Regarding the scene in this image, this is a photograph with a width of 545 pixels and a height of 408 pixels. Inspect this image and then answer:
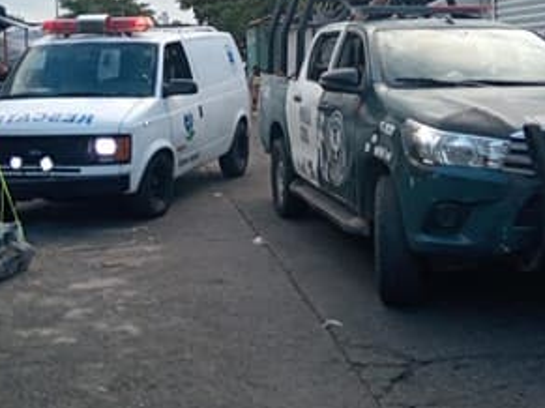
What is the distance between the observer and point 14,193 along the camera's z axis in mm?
8880

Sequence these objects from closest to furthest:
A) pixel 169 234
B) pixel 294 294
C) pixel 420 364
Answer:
pixel 420 364 < pixel 294 294 < pixel 169 234

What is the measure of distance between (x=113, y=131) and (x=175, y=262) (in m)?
1.72

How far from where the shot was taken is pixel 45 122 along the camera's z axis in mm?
8794

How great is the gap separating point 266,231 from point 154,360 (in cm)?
371

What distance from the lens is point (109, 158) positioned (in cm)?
879

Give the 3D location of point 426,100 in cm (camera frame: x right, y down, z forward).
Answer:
(97, -66, 595)

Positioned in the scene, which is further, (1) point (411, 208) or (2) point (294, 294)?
(2) point (294, 294)

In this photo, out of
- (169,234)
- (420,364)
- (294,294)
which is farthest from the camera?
(169,234)

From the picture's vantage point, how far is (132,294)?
6.65 metres

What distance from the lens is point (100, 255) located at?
26.1 feet

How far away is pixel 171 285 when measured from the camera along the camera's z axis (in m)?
6.87

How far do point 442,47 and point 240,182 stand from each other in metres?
5.77

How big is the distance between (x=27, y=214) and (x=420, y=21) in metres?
4.97

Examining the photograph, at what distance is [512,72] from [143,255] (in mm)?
3357

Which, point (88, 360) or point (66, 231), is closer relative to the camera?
point (88, 360)

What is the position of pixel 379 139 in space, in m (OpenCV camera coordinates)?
(0.68, -0.41, 5.99)

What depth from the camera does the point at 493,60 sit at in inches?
265

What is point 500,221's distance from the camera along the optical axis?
521cm

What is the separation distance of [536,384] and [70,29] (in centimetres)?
725

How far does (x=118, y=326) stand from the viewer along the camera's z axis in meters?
5.89

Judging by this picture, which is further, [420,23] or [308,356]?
[420,23]

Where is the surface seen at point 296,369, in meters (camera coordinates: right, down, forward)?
(0.13, 0.86, 5.02)
